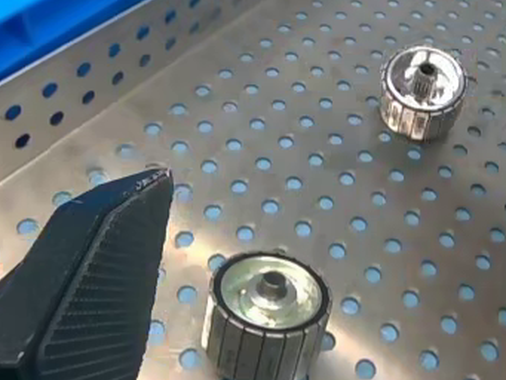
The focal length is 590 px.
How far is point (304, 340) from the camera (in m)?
0.176
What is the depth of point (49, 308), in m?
0.061
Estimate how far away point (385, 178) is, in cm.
24.9
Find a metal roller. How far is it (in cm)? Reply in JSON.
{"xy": [270, 305], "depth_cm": 18.1}
